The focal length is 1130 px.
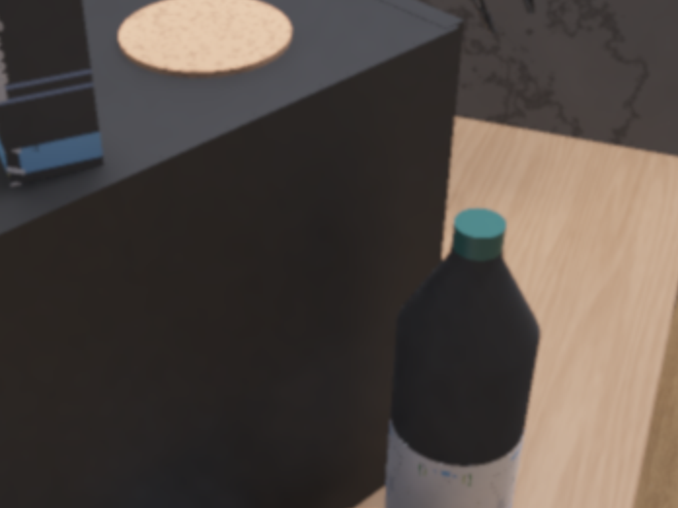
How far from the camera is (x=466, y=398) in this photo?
2.209 ft

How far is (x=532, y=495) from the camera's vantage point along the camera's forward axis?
89.4 cm

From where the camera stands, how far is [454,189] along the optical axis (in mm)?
1244

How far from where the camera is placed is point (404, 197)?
0.73 m

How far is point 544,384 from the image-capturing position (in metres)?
1.00

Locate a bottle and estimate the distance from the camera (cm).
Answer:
(462, 407), 67.8 cm
